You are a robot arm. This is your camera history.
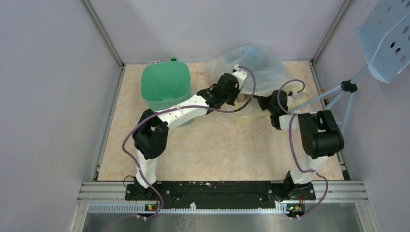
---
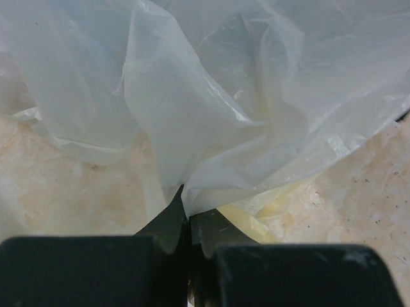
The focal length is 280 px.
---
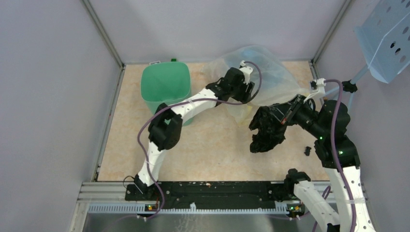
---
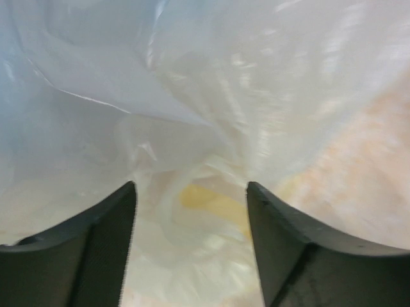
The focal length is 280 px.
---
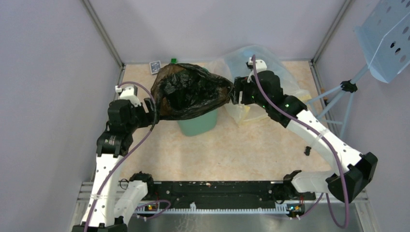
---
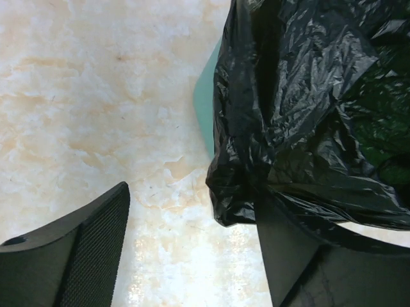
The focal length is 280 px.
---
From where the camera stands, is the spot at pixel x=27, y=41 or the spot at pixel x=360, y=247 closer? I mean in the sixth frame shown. the spot at pixel x=360, y=247
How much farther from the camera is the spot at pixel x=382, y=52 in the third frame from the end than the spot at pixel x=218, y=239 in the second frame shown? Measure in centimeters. 24.8 cm
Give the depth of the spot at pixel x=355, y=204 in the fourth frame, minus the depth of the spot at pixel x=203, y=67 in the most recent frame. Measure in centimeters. -10.2 cm
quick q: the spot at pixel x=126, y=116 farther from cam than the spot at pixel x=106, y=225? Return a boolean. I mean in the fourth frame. true
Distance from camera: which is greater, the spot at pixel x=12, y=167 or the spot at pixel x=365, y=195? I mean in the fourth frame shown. the spot at pixel x=365, y=195
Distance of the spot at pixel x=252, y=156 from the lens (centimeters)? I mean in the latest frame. 11.9 cm
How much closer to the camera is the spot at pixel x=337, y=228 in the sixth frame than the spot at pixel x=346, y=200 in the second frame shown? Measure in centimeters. 18.9 cm
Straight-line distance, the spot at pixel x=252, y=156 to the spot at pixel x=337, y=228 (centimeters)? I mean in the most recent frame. 4.3 cm
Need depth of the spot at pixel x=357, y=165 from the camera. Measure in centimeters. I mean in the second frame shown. 28.2 cm
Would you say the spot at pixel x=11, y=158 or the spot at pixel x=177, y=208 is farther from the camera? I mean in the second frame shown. the spot at pixel x=11, y=158
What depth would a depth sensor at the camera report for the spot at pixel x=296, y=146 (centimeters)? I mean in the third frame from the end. 29.7 cm
